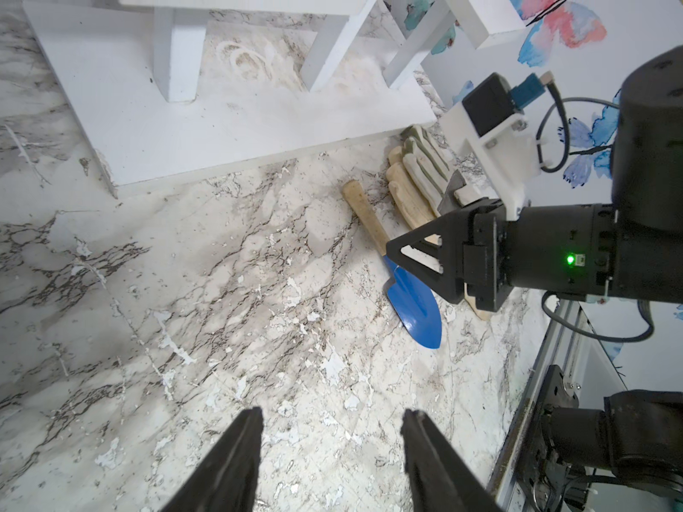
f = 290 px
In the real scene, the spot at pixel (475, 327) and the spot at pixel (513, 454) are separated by 15 cm, point to point.
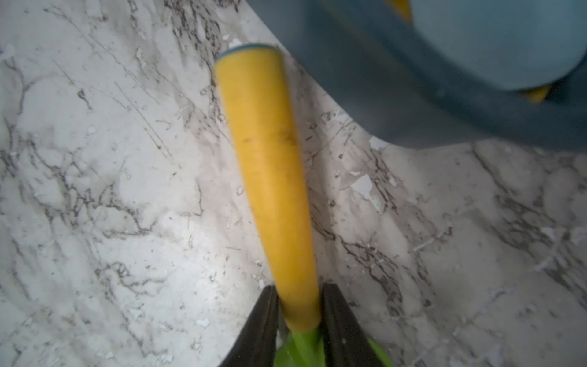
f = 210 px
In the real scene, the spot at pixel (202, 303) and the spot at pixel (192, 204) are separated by 5 cm, point to point.
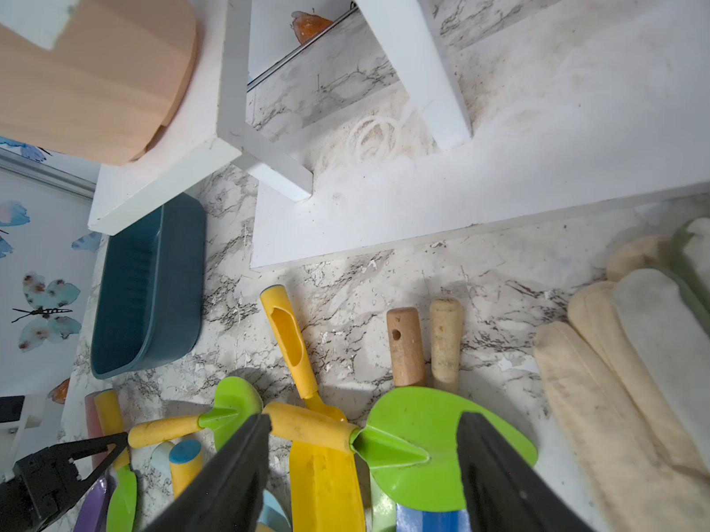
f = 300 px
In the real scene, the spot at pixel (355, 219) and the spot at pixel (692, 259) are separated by 21 cm, point to point.
